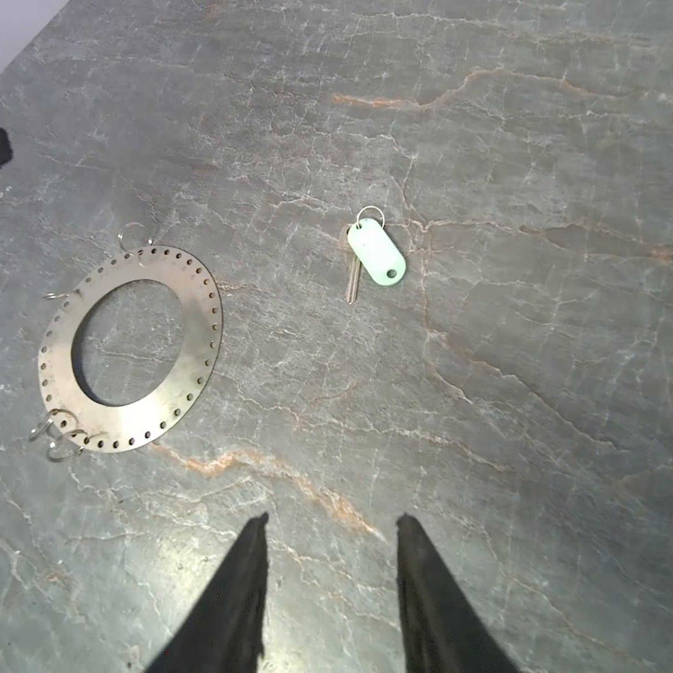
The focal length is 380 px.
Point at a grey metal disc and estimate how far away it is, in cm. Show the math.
Location: (118, 428)
Opposite edges: (54, 416), (213, 280)
Size in the image = √((213 − 54)² + (416 − 280)²) = 209 px
Real size ≈ 13.9 cm
Distance = focal length × real size ÷ size in the image = 380 × 13.9 ÷ 209 = 25.3 cm
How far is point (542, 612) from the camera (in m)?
0.163
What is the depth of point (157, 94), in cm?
34.5
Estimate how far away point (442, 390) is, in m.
0.202
